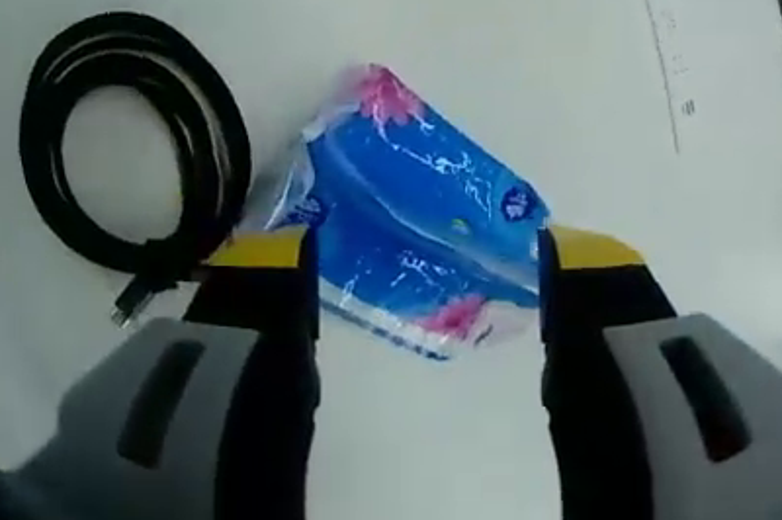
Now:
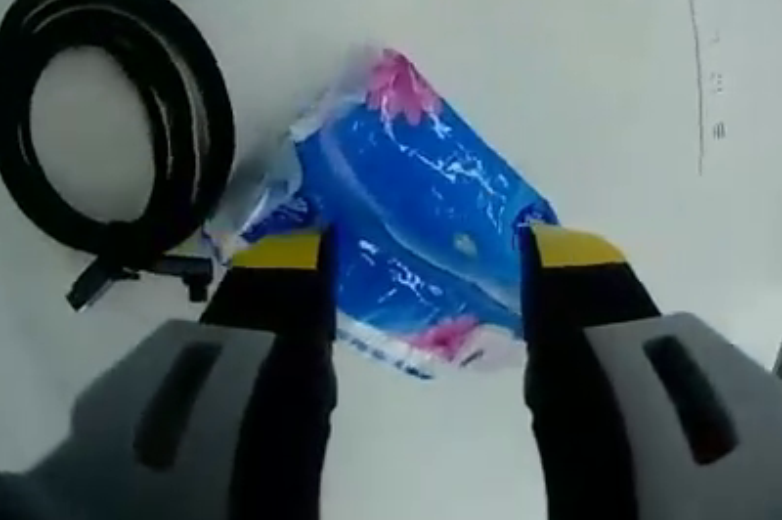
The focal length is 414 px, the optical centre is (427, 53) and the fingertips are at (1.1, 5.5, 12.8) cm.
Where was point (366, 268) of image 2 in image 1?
[376, 256]
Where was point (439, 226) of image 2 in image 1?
[436, 213]
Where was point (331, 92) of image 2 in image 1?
[327, 104]
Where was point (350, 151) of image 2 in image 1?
[351, 152]
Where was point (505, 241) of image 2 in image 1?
[496, 223]
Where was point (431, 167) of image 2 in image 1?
[421, 161]
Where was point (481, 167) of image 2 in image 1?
[466, 158]
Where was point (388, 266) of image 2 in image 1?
[397, 253]
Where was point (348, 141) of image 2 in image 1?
[348, 144]
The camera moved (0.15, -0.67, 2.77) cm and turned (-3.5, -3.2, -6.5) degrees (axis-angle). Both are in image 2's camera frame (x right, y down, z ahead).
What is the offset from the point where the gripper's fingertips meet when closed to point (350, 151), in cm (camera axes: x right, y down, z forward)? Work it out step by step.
In image 1: (351, 152)
Lens distortion: small
Without the rotation = (351, 152) rotated by (3.5, 3.2, 6.5) degrees = (366, 117)
Shift in y = 117 - 151 = -34 px
Pixels from centre = 117 - 53 = 64 px
Depth = (focal length * move down - pixels from centre * move ahead) / shift = (414 * (-0.67) - 64 * 2.77) / (-34) = (-277.38 - 177.28) / (-34) = -454.66 / (-34) = 13.4 cm
Right of the camera ~ -2.6 cm
Down from the camera ~ 3.3 cm
From the fingertips = (right, down, depth) - fingertips = (-2.6, 3.3, 13.4) - (1.1, 5.5, 12.8) = (-3.7, -2.2, 0.6) cm
Would closing now pinch that exact spot? no
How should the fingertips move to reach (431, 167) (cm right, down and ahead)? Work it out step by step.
In image 1: (421, 161)
Lens distortion: small
Without the rotation = (421, 161) rotated by (3.5, 3.2, 6.5) degrees = (433, 134)
Shift in y = 134 - 167 = -33 px
Pixels from centre = 134 - 53 = 81 px
Depth = (focal length * move down - pixels from centre * move ahead) / shift = (414 * (-0.67) - 81 * 2.77) / (-33) = (-277.38 - 224.37) / (-33) = -501.75 / (-33) = 15.2 cm
Right of the camera = (x - centre x) * depth / focal length = (431 - 427) * 15.2 / 414 = 0.1 cm
Down from the camera = (y - centre y) * depth / focal length = (167 - 53) * 15.2 / 414 = 4.2 cm
From the fingertips = (right, down, depth) - fingertips = (0.1, 4.2, 15.2) - (1.1, 5.5, 12.8) = (-1.0, -1.3, 2.4) cm
Would closing now pinch that exact spot? no
